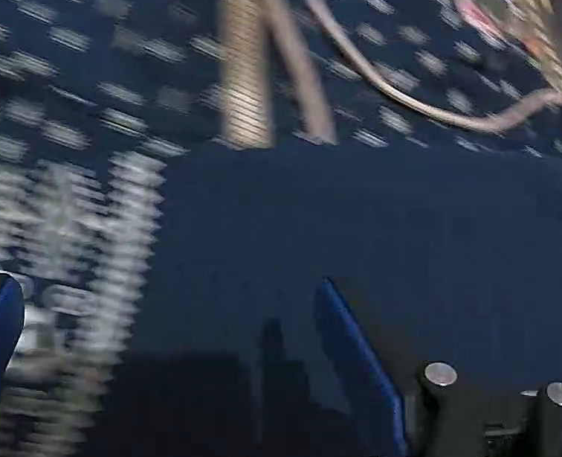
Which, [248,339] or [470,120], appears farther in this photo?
[470,120]

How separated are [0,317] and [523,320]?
223mm

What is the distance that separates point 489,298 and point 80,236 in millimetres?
192

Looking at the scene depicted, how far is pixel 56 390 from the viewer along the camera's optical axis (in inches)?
6.34

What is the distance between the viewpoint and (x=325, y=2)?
22.4 cm

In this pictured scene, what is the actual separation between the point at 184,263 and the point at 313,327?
0.059 meters

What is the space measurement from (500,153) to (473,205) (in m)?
0.048

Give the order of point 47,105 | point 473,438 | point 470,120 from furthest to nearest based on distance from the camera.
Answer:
point 470,120 → point 47,105 → point 473,438

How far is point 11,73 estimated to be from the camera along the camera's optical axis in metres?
0.177

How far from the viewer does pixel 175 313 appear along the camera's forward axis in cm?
17.8

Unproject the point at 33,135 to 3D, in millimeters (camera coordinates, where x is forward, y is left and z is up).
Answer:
(187, 115, 42)

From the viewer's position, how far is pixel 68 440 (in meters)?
0.154

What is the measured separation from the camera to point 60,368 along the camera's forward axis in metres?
0.165

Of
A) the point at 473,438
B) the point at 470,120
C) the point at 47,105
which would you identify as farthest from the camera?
the point at 470,120

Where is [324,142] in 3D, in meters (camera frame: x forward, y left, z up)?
(0.212, -0.021, 0.040)

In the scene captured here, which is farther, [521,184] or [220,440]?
[521,184]

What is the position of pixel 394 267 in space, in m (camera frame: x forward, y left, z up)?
(0.196, -0.050, -0.018)

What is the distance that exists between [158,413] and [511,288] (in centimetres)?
17.3

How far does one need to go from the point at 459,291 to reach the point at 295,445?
99 mm

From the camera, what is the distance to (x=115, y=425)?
16.0 centimetres

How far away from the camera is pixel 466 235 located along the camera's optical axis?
0.213 meters

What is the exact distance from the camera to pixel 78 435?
0.156 metres

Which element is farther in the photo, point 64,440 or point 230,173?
point 230,173
